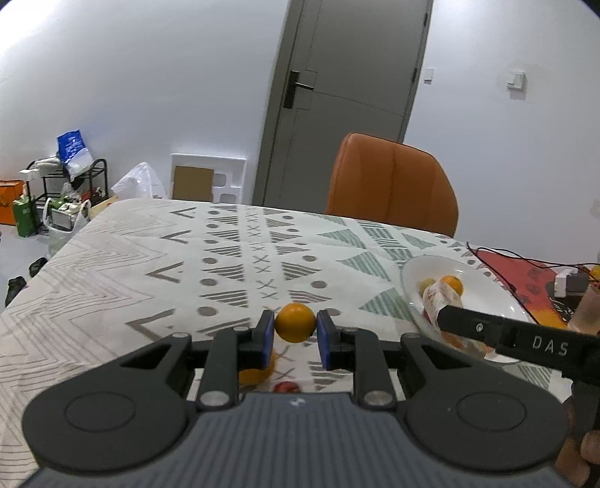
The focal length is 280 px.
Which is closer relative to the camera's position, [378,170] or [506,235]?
[378,170]

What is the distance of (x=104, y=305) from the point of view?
217 mm

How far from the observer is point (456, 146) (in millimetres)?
1149

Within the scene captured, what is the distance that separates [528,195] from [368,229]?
77.9cm

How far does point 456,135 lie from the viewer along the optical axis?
1.143 m

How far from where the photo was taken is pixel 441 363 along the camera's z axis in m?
0.078

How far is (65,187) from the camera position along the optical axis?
1.243 metres

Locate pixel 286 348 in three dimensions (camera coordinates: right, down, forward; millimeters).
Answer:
(-9, 85, 232)

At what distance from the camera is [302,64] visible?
1326 mm

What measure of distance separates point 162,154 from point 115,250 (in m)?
1.423

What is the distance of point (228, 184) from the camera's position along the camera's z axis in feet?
5.277

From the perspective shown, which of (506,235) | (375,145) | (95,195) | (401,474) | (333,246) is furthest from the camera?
(95,195)

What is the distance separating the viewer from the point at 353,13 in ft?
3.860

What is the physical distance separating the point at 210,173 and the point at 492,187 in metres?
1.462

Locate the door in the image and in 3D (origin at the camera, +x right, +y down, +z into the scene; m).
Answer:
(348, 101), at (0.305, -0.885, 1.469)

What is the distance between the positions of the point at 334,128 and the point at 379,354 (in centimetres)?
165.9

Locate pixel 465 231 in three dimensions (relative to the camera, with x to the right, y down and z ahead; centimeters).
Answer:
(76.8, -8.7, 110.3)

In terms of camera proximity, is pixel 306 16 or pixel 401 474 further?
pixel 306 16
